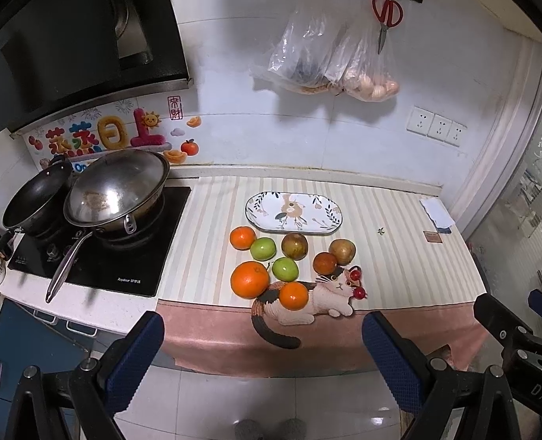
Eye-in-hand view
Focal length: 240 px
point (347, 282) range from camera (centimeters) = 56.2
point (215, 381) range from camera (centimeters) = 98.0
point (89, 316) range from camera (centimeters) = 43.6
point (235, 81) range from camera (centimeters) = 59.9
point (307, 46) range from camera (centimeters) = 43.3
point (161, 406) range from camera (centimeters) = 84.1
